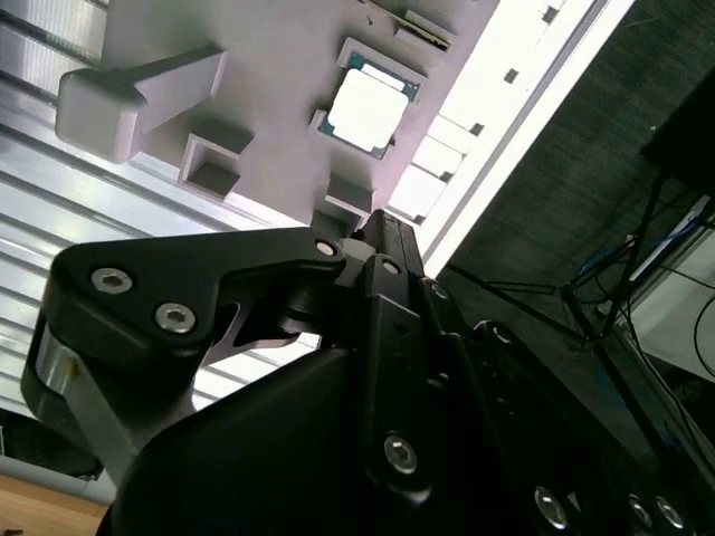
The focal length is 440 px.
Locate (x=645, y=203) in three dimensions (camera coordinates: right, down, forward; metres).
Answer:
(0.792, -0.167, 1.201)

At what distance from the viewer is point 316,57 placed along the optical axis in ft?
0.93

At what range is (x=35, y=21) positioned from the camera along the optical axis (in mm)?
287

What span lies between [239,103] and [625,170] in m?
1.17

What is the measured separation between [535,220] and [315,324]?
1.25 metres

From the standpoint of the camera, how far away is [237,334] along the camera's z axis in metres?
0.11

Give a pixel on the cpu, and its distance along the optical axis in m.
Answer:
(368, 108), 0.284 m

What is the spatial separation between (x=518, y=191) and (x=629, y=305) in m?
0.45

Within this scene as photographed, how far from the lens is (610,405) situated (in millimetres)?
1588

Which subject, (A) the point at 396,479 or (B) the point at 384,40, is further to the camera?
(B) the point at 384,40

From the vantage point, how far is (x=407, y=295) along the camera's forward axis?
120 mm

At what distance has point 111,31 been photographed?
11.17 inches

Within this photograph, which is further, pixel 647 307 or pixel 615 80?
pixel 647 307

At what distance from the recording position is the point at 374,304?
10.1 cm

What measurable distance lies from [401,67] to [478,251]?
1.08 meters

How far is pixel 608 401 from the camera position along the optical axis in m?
1.57

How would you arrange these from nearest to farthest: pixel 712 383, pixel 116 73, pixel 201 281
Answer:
pixel 201 281 < pixel 116 73 < pixel 712 383

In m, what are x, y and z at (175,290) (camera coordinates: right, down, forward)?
(-0.033, 0.005, 0.082)
